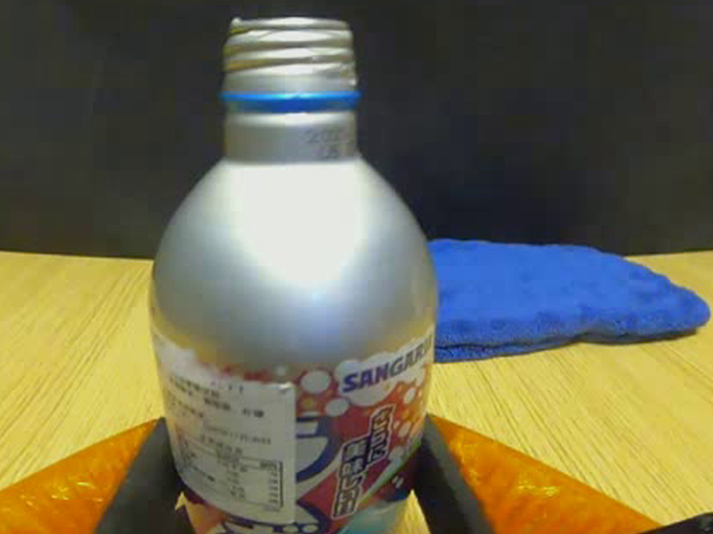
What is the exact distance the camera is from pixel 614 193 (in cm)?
47.7

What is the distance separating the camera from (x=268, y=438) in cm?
9.0

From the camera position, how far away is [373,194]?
0.096 meters

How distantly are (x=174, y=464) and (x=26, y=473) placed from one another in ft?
0.430

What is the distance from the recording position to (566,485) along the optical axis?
10.0 centimetres

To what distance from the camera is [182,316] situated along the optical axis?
0.090 m

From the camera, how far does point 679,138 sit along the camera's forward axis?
1.479 feet

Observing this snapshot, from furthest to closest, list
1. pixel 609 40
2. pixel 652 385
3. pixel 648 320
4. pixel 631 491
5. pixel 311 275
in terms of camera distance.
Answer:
pixel 609 40 → pixel 648 320 → pixel 652 385 → pixel 631 491 → pixel 311 275

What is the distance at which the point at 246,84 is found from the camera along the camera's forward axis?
0.277ft

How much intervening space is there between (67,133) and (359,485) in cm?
42.9

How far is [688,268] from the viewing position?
0.484 m

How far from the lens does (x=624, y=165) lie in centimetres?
46.2

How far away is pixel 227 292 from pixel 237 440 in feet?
0.101

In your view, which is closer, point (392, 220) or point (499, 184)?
point (392, 220)

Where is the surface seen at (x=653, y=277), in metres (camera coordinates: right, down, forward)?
(0.236, 0.017, 0.391)

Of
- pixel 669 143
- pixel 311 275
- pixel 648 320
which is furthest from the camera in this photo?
pixel 669 143

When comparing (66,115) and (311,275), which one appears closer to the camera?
(311,275)

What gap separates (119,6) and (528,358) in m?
0.412

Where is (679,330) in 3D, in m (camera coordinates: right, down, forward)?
(0.234, 0.060, 0.348)

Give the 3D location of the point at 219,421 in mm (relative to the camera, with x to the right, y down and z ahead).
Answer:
(-23, 31, 91)

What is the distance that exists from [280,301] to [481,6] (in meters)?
0.391

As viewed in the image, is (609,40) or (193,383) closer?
(193,383)

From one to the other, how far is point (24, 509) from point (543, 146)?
1.506ft
